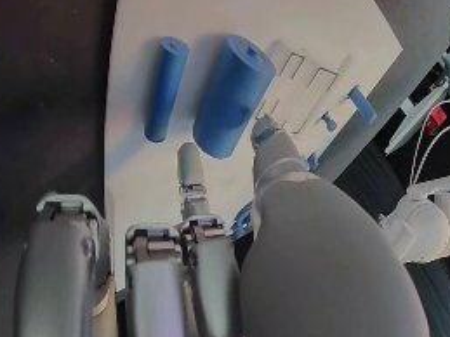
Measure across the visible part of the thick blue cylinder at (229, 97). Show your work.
Real size ≈ 3.1 cm
Edges: (206, 86), (254, 110)
Size in pixels = √((254 - 206)² + (110 - 86)²) = 54 px
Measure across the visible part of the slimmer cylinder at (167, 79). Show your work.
Real size ≈ 4.9 cm
Edges: (154, 142), (176, 38)
Size in pixels = √((176 - 154)² + (142 - 38)²) = 106 px
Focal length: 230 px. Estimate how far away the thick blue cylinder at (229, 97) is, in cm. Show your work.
Depth = focal length · real size / size in pixels = 230 · 3.1 / 54 = 13.2 cm
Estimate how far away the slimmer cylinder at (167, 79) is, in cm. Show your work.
Depth = focal length · real size / size in pixels = 230 · 4.9 / 106 = 10.6 cm
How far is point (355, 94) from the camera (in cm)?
27.0
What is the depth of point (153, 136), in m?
0.127
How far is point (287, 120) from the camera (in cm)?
21.3
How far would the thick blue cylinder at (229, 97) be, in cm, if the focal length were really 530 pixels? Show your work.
Depth = focal length · real size / size in pixels = 530 · 3.1 / 54 = 30.4 cm
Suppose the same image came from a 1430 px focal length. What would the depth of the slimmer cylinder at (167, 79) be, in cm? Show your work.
Depth = focal length · real size / size in pixels = 1430 · 4.9 / 106 = 66.1 cm
